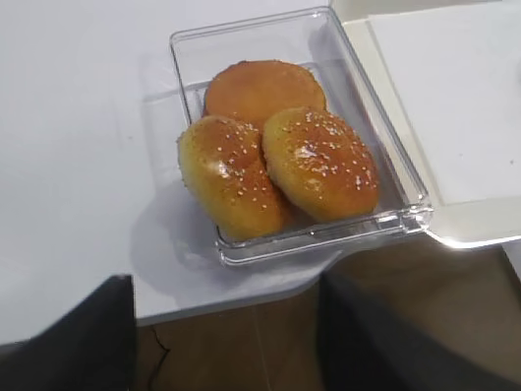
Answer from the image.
Seen from my wrist camera, is the smooth bun near (263, 89) above or below my line, and how far?
A) down: 2.5 centimetres
B) up: 2.5 centimetres
-> B)
Compute the distance along the gripper's forward axis from the finger tips to the smooth bun near (263, 89).
A) 102.1 centimetres
B) 27.2 centimetres
C) 52.7 centimetres
-> B)
hmm, the smooth bun near (263, 89)... left of my hand or right?
A) right
B) left
-> A)
